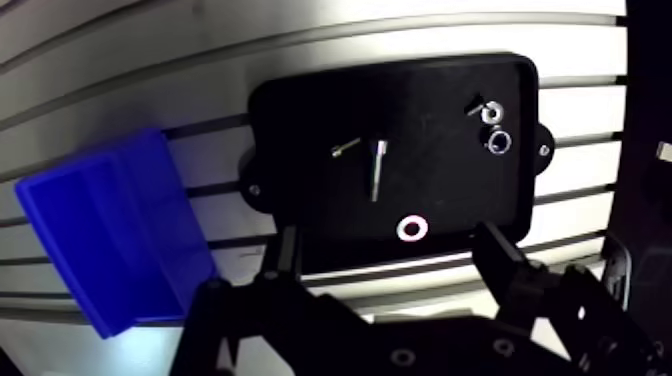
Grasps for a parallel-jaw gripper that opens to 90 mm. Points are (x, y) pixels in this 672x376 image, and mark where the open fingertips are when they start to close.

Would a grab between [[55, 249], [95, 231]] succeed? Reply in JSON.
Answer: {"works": true}

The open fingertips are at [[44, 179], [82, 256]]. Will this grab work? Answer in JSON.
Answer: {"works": false, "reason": "too_narrow"}

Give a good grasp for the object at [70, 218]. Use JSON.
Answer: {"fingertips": [[87, 122], [106, 177]]}

